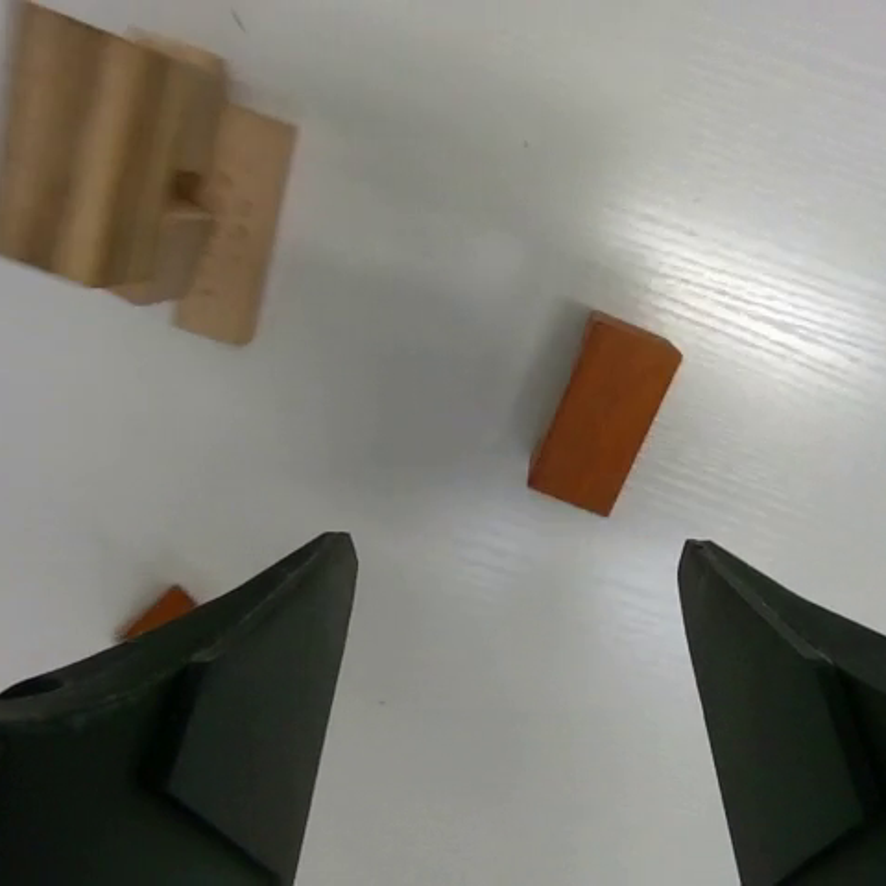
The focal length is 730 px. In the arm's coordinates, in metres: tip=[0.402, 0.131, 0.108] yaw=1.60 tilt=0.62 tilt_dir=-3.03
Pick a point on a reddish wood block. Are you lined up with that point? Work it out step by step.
Reddish wood block: pixel (624, 370)
Where the gripper would land if lowered vertically: (532, 442)
Offset right in the image ~ 0.030 m
Offset up in the image ~ 0.027 m
Image right, in the arm's axes = (cos(yaw), sin(yaw)) = (cos(1.60), sin(1.60)) = (-0.029, 1.000)
Image up, in the arm's axes = (-sin(yaw), cos(yaw)) = (-1.000, -0.029)
Move = offset right * image right + offset up * image up = 0.030 * (-0.029, 1.000) + 0.027 * (-1.000, -0.029) = (-0.028, 0.029) m
Goal = tip + move = (0.402, 0.131) + (-0.028, 0.029) = (0.374, 0.160) m
Length of the move = sqrt((-0.028)**2 + 0.029**2) = 0.040 m
Lined up (within 0.02 m)? 0.040 >= 0.02, so no
